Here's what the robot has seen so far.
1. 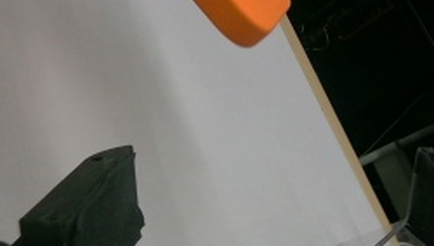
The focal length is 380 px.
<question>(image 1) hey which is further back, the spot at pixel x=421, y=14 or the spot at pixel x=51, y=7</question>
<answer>spot at pixel x=421, y=14</answer>
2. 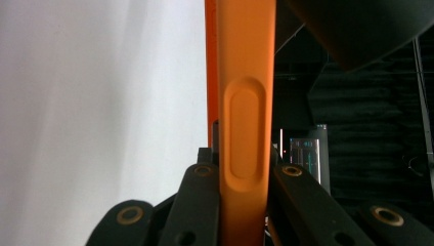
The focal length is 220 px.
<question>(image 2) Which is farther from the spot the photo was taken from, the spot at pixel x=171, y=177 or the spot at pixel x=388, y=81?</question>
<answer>spot at pixel x=388, y=81</answer>
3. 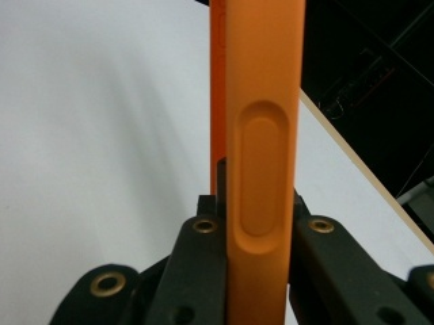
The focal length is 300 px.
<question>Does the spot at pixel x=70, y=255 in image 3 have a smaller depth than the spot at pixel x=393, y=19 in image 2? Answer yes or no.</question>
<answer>No</answer>
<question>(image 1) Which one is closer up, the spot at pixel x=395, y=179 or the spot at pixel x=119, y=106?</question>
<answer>spot at pixel x=119, y=106</answer>
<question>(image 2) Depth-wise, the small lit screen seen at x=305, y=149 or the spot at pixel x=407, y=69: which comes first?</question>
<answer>small lit screen seen at x=305, y=149</answer>
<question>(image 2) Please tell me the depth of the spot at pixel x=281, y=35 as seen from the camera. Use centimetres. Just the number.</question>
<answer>12</answer>
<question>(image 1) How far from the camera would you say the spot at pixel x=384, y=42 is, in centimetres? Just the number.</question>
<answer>183</answer>
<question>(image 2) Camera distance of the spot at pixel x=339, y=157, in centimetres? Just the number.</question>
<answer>198</answer>
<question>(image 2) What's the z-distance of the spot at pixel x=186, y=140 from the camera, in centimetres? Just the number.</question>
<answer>33</answer>
